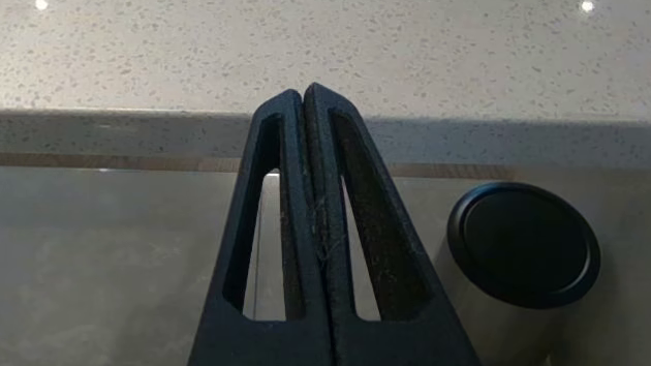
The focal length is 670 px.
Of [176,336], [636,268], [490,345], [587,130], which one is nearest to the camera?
[587,130]

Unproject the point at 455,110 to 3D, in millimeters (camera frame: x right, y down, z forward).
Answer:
(68, -39, 361)

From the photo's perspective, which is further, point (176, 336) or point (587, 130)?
point (176, 336)

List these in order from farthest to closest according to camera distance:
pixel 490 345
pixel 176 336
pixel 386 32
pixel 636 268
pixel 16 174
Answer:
pixel 16 174
pixel 176 336
pixel 490 345
pixel 636 268
pixel 386 32

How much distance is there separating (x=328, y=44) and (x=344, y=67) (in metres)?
0.021

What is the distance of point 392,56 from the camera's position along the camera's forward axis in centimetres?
38.4

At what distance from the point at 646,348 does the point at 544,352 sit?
0.572 feet

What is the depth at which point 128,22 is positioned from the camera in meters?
0.391

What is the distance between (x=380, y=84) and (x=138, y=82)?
0.441 ft

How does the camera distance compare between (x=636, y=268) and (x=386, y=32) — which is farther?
(x=636, y=268)

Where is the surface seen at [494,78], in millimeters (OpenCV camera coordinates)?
(92, -59, 377)

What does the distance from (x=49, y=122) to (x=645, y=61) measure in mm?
336

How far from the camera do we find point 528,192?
100.3 cm

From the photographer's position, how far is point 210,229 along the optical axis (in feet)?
4.143

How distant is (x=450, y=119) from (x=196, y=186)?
1018 mm

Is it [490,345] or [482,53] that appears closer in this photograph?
[482,53]

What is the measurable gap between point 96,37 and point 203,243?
89.0 centimetres

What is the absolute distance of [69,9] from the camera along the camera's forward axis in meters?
0.397

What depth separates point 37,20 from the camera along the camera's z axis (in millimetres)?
389

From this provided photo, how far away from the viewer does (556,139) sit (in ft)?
1.207

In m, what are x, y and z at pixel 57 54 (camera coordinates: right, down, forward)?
(-0.158, -0.075, 0.372)

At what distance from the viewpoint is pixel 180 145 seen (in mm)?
362

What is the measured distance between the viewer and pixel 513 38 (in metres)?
0.399
